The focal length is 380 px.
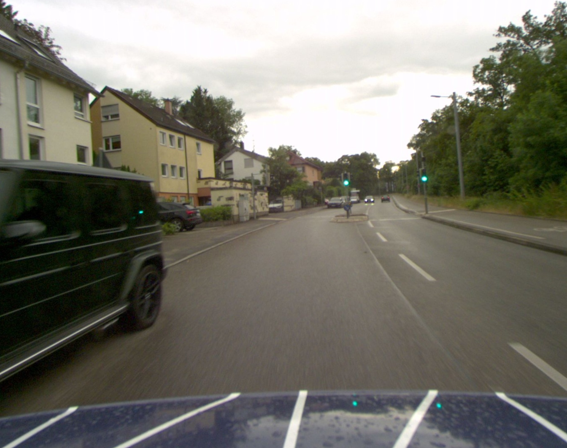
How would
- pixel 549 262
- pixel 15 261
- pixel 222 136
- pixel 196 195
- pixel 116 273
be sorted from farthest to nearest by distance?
pixel 222 136 > pixel 196 195 > pixel 549 262 > pixel 116 273 > pixel 15 261

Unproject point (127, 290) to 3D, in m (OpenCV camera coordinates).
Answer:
(-1.73, 0.73, 4.49)

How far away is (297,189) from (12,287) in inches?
1745

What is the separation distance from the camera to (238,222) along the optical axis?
87.4 feet

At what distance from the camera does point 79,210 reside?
3.82m

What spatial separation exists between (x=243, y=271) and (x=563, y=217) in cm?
1241

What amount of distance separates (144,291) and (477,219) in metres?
16.7

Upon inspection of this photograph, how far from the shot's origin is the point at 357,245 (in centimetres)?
1263

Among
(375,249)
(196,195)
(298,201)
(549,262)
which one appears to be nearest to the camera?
(549,262)

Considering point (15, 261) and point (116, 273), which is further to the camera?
point (116, 273)

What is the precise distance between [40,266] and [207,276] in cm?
555

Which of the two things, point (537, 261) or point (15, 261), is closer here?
point (15, 261)

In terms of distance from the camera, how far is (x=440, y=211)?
85.5ft

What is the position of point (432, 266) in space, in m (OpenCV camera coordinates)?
(3.31, 0.93, 8.40)

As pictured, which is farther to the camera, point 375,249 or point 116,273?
point 375,249

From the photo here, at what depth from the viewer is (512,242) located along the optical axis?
1064 cm

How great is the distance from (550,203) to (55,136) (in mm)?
22261

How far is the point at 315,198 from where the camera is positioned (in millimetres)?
60269

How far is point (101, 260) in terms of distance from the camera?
13.3 feet

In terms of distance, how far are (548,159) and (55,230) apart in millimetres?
20559

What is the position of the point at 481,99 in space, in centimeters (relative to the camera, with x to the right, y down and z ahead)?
(3096, -1942, 5686)

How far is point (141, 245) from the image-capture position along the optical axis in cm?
491

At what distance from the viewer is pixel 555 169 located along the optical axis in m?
16.5
